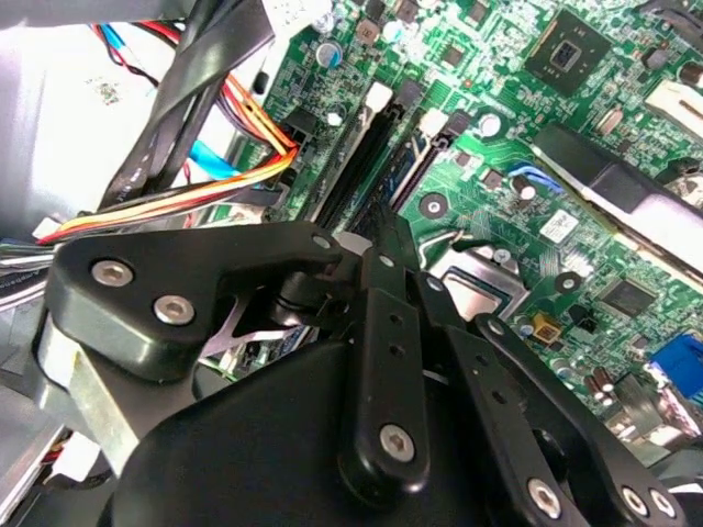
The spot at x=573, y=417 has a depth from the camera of 98 millimetres.
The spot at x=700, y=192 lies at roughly 170 millimetres from the camera.
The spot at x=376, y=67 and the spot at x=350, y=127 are 23 millimetres apart.
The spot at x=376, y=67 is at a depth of 157 millimetres.
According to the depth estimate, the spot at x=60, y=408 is 84 millimetres from the camera.
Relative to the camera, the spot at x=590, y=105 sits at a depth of 161 millimetres.
